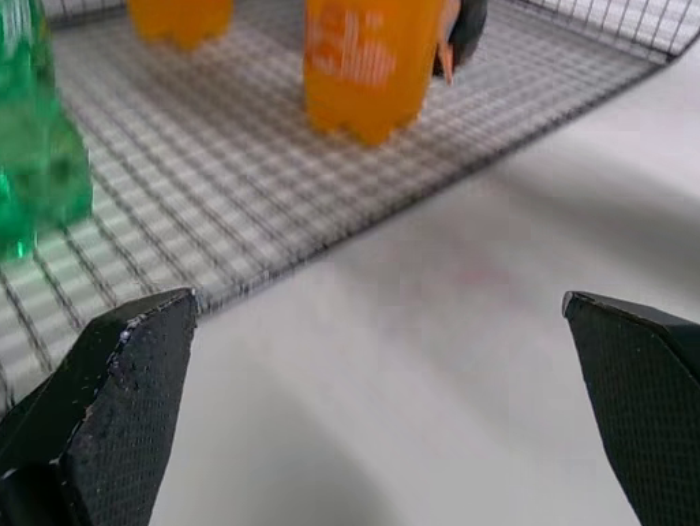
**camera to the surface at <100, 507> distance pls
Use inches. Use a full sentence.**
The distance between the lens and the surface at <100, 507> is 2.4 inches.

**Between the surface at <137, 409> and the surface at <416, 249>, which is at greater depth? Use a full sentence.**
Comparing the surface at <137, 409> with the surface at <416, 249>, the object at greater depth is the surface at <416, 249>.

**camera to the surface at <109, 142> distance pls
Use inches. Use a full sentence.**
The camera is separated from the surface at <109, 142> by 9.6 inches.

**Need to know the nearer one: the surface at <258, 426> or the surface at <523, 145>. Use a full sentence.**
Between the surface at <258, 426> and the surface at <523, 145>, the one more in the foreground is the surface at <258, 426>.

**Under 8.3 inches from the camera, the surface at <520, 465>?**
Yes

